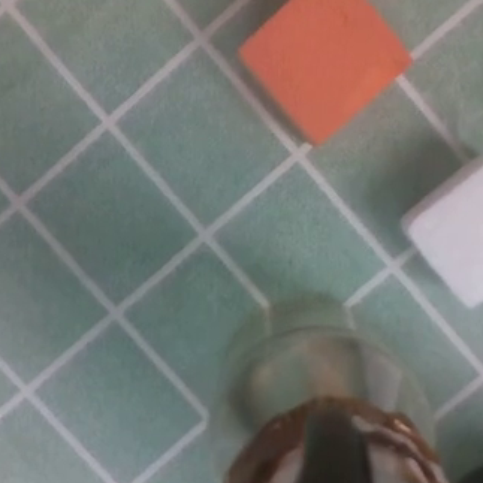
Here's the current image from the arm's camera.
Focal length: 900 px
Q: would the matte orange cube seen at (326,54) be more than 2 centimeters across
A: Yes.
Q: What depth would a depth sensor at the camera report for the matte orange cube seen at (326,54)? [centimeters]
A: 28.0
